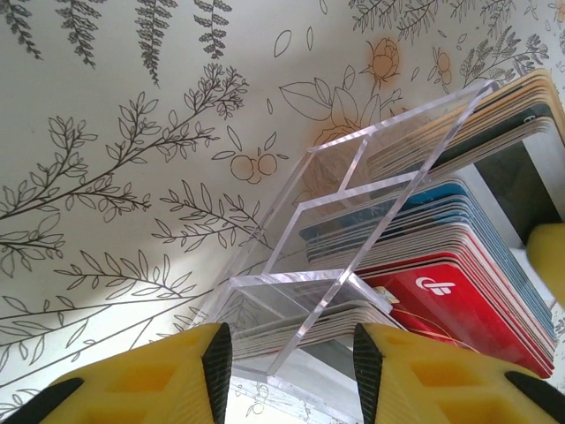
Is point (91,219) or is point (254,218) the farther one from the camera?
point (254,218)
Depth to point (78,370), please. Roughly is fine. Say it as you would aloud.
seven centimetres
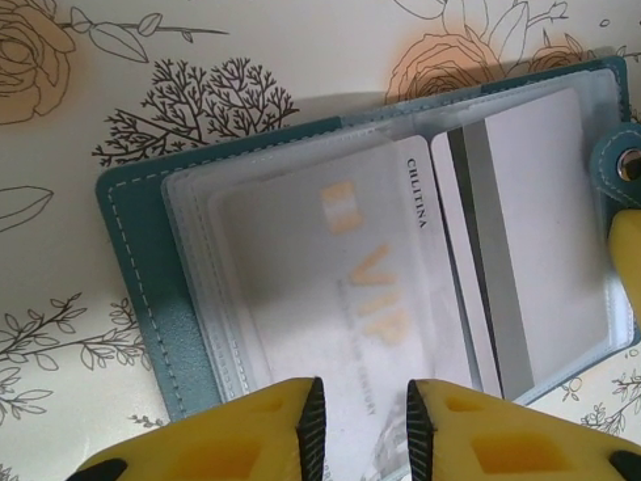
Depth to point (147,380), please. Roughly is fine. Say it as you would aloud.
thirteen centimetres
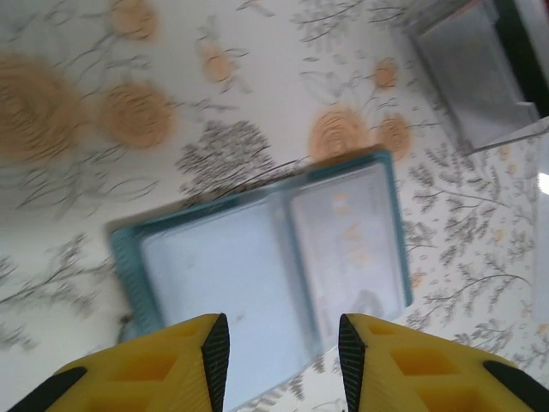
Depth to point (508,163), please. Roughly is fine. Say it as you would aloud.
twenty-seven centimetres
